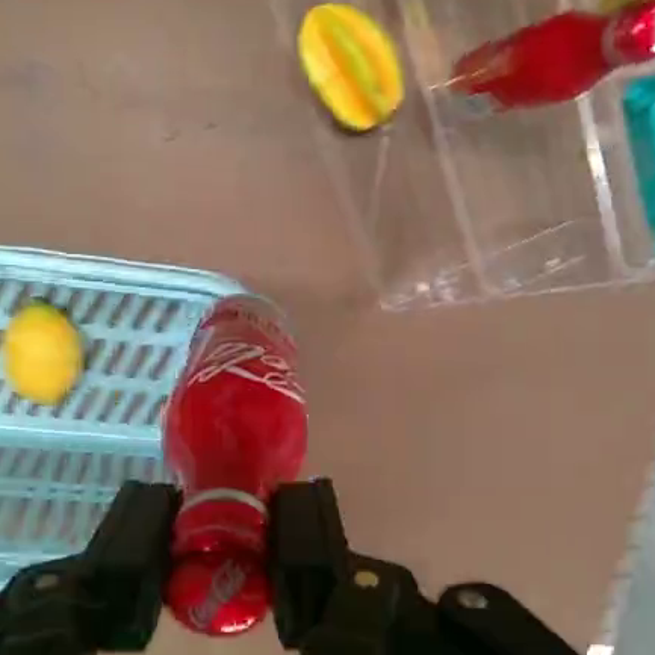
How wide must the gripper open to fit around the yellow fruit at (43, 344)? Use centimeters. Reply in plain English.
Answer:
The yellow fruit at (43, 344) is approximately 6.1 cm in width.
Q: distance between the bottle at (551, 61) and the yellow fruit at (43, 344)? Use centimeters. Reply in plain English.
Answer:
The straight-line distance between the bottle at (551, 61) and the yellow fruit at (43, 344) is 41.5 cm.
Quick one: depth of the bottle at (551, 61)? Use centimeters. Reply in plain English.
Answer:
Relative to the camera, the bottle at (551, 61) sits at a depth of 33.9 cm.
